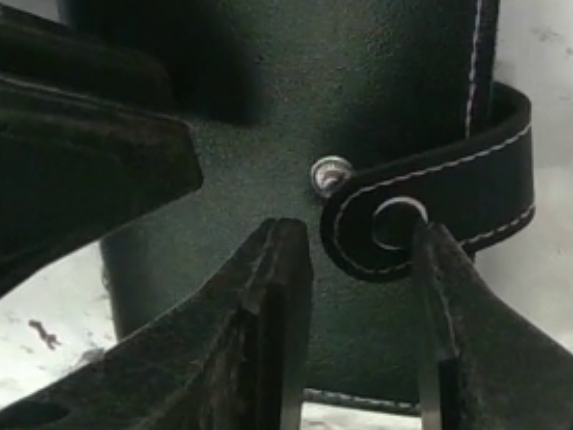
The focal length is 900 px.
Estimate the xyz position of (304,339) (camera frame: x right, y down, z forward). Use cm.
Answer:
(0.3, 1.9, 14.1)

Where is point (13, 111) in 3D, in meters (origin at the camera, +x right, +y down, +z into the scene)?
(-0.036, -0.014, 0.126)

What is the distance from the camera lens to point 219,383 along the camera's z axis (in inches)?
3.41

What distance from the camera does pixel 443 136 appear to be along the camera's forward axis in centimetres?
14.7

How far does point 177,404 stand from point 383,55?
0.080m

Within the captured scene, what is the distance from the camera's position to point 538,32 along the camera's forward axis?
0.499 feet

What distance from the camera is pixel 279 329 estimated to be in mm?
114

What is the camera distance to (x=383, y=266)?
15.1 centimetres

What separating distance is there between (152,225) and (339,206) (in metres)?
0.049

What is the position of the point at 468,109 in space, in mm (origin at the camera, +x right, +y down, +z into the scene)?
(30, -17, 143)

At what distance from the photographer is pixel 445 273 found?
0.115 metres

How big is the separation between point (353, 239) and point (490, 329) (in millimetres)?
53

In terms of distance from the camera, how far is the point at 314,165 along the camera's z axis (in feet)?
0.521

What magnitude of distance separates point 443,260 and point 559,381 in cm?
4.1

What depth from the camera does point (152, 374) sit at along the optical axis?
8.7cm

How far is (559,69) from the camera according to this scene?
155 millimetres
